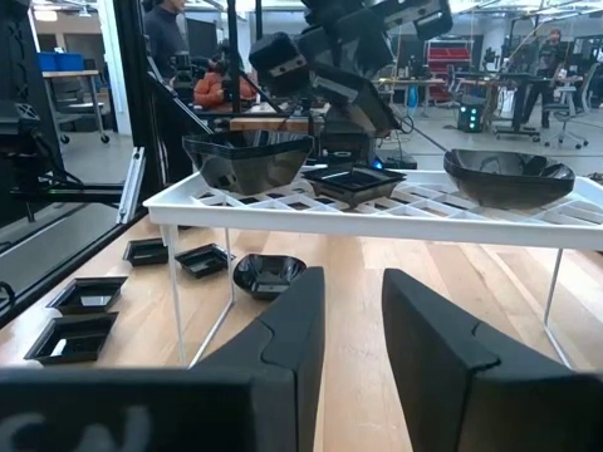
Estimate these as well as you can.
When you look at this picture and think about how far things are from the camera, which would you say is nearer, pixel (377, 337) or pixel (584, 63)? pixel (377, 337)
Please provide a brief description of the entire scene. Two dark gripper fingers extend over a light wooden tabletop holding a white raised rack and several black dishes. A black robotic arm stands behind the rack. The background is a large workshop-like room with people, workbenches, chairs and a red cabinet.
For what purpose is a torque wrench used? A torque wrench is used to tighten a fastener to a specified torque.
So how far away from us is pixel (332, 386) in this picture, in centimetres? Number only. 33.1
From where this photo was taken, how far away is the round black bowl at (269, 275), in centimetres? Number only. 45.8
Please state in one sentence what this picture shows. The picture shows a gripper's view of a wooden table on which black bowls and trays are arranged on and around a white wire rack, with a robotic arm behind it.
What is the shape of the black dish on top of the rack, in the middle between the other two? Square, with a flared rim
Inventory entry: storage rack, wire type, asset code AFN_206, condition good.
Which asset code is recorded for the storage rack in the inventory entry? AFN_206
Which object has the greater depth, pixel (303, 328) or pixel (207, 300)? pixel (207, 300)
